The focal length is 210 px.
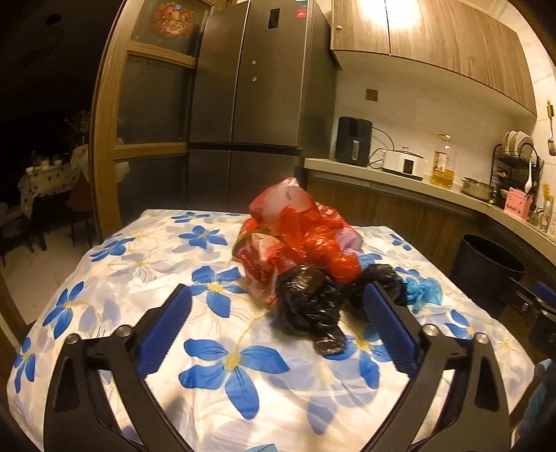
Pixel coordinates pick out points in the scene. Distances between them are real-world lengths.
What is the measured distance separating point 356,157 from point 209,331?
3.992ft

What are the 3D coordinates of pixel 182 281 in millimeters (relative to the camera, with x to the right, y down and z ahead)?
(-129, 74, 269)

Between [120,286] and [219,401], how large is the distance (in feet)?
0.658

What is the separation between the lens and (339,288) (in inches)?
10.11

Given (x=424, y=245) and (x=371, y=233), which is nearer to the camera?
(x=371, y=233)

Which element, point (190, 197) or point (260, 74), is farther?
point (190, 197)

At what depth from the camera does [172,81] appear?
0.990 m

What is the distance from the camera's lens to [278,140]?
92.7 cm

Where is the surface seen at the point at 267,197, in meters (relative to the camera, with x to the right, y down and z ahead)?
(-0.013, -0.042, 0.296)

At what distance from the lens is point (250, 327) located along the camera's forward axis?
213 mm

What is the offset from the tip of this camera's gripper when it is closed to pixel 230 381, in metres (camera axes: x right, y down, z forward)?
(-0.039, 0.097, 0.015)

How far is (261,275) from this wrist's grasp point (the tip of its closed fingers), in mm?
110

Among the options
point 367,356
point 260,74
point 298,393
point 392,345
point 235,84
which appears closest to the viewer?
point 392,345

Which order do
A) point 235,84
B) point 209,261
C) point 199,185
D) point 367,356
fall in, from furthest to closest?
point 199,185
point 235,84
point 209,261
point 367,356

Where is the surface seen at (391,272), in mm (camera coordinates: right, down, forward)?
(127, 50, 210)

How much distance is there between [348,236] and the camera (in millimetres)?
349

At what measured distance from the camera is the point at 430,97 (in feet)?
3.347

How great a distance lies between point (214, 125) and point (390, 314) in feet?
3.947

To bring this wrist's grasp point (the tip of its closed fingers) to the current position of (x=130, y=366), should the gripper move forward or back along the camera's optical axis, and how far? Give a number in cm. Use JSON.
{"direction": "back", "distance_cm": 8.5}

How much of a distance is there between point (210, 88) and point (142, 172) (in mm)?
621

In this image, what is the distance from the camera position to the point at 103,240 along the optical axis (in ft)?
2.761

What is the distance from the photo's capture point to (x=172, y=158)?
120.4 centimetres

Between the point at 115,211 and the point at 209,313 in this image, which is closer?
the point at 209,313

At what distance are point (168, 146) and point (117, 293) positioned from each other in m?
1.142

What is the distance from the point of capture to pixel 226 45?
34.01 inches

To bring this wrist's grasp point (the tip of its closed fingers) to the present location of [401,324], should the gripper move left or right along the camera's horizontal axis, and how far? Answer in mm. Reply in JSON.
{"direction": "right", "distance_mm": 53}

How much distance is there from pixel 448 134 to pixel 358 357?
1.621 metres
